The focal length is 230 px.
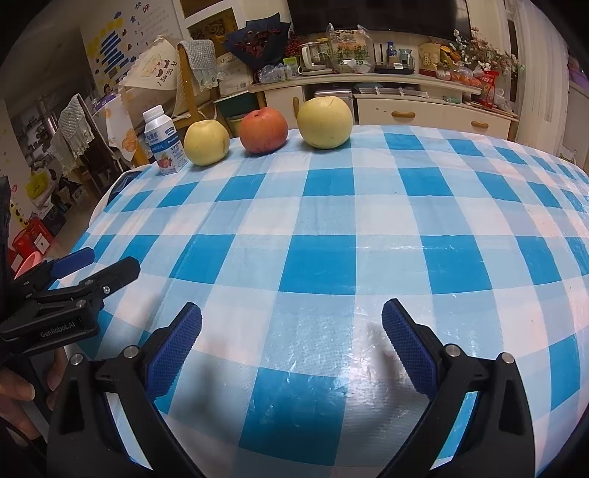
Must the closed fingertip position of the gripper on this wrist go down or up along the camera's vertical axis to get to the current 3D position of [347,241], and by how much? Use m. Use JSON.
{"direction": "up", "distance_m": 0.036}

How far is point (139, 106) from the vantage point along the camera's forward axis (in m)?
0.995

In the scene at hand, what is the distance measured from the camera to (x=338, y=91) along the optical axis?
3.452ft

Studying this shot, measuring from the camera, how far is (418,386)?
62 mm

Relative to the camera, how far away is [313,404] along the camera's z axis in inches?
4.02

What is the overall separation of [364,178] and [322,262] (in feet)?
0.406

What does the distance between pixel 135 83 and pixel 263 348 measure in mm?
1402

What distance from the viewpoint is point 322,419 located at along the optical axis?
3.72 inches

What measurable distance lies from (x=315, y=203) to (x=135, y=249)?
22.2cm

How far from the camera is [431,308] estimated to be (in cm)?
12.5

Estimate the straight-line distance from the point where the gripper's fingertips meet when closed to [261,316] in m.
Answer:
0.033

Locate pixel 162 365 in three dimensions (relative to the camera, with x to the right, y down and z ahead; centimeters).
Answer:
(-4.8, 4.7, 6.5)

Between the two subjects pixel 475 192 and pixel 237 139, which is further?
pixel 237 139

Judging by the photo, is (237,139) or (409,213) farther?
(237,139)

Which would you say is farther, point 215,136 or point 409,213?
point 215,136

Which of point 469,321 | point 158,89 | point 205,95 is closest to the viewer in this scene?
point 469,321

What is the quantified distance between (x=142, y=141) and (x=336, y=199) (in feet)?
5.088

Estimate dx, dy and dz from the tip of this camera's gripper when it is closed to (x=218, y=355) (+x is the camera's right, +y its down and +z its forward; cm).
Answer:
(-5.0, 4.1, 0.3)

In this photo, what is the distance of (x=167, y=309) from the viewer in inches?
6.47

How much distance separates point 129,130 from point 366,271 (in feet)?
5.032

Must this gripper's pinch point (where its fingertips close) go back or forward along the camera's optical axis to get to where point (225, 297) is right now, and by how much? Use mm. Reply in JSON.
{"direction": "forward", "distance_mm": 35}

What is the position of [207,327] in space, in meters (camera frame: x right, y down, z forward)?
(-0.061, 0.064, 0.148)

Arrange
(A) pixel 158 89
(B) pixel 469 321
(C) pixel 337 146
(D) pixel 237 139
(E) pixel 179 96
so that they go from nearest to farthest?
(B) pixel 469 321 → (C) pixel 337 146 → (D) pixel 237 139 → (A) pixel 158 89 → (E) pixel 179 96

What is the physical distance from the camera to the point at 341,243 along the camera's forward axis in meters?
0.180

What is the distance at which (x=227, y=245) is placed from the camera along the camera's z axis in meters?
0.204

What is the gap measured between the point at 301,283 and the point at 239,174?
202 millimetres

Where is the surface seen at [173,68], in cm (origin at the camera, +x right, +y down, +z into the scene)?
(-67.2, -97.7, 87.4)
